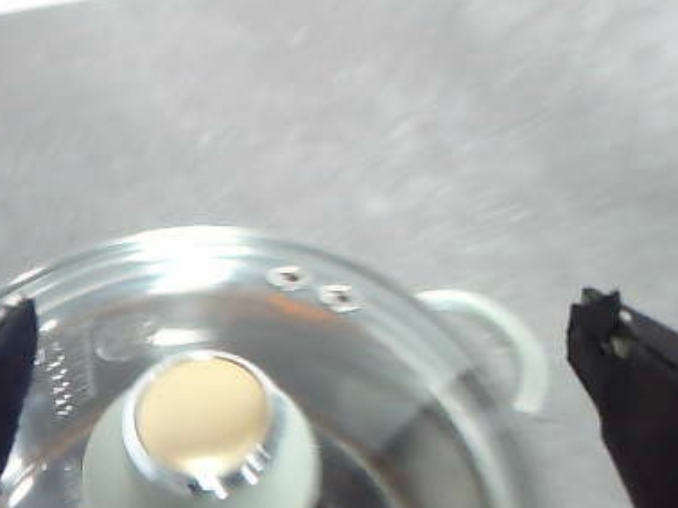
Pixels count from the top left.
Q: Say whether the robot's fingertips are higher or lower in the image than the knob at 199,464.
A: higher
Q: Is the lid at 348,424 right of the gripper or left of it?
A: right
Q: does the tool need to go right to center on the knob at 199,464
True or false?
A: false
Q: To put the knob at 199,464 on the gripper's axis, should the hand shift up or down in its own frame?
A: down
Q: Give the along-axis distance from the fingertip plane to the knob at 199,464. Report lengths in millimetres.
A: approx. 62mm
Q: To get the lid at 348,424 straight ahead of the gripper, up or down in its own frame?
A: down
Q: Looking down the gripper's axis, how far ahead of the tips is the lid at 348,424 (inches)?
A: approx. 7.2in
